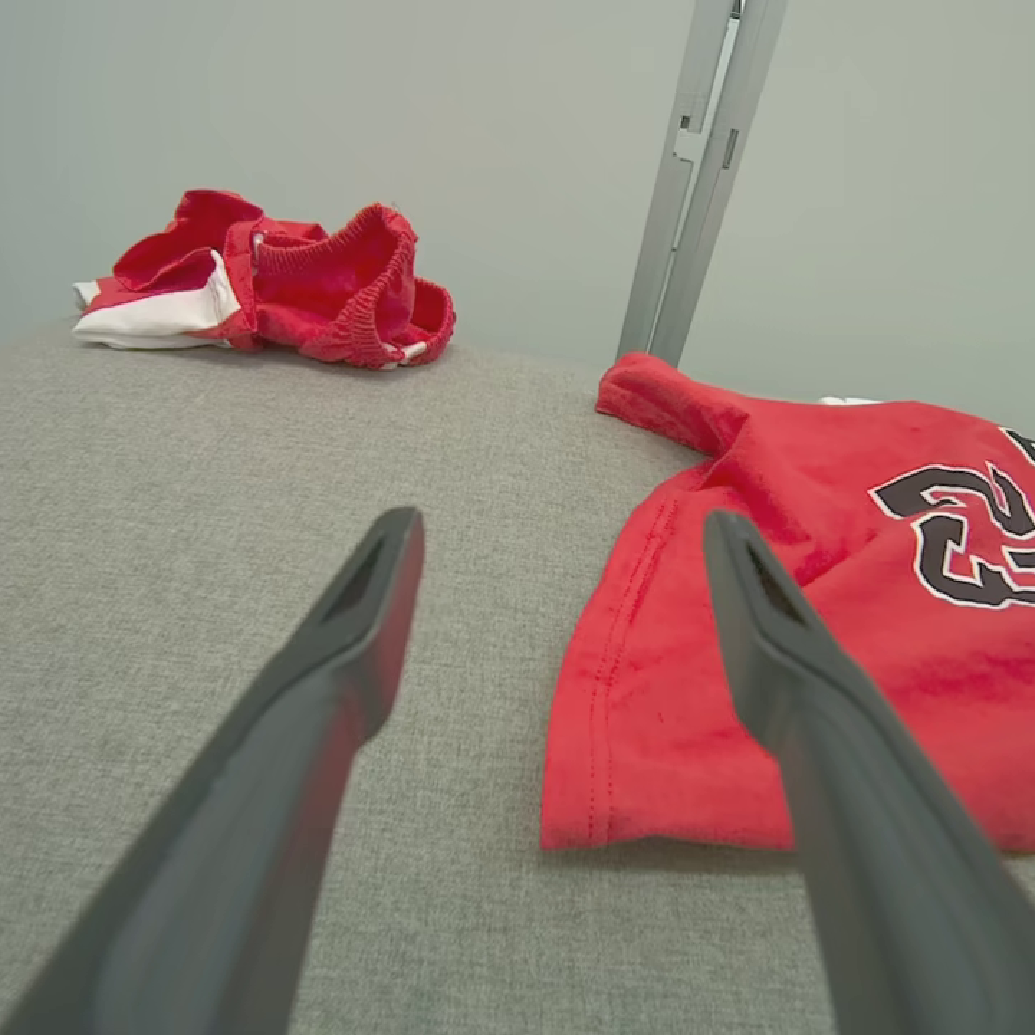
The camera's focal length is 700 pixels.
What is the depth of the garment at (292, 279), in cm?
39.9
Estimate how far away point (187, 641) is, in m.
0.222
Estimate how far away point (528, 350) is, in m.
0.784
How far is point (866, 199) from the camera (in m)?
0.693
